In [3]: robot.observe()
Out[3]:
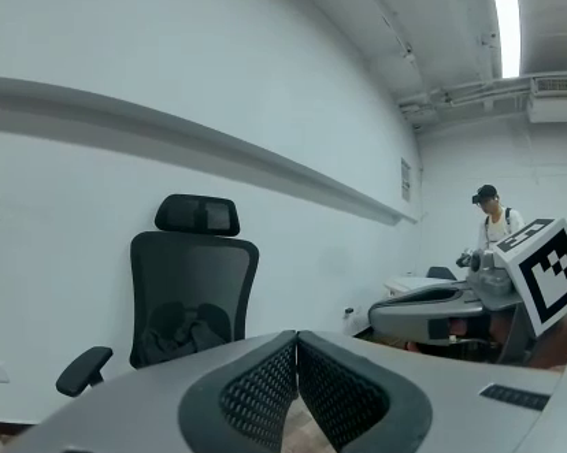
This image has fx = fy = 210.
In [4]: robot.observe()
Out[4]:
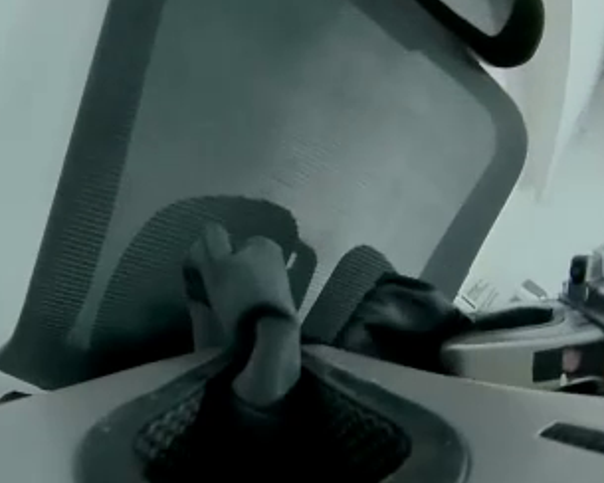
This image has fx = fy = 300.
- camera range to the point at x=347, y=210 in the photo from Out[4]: 0.29 m.
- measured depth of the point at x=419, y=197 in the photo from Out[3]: 2.78 m.
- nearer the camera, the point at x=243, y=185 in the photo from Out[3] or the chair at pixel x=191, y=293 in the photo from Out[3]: The chair at pixel x=191, y=293 in the photo from Out[3].
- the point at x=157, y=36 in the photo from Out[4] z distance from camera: 0.17 m.
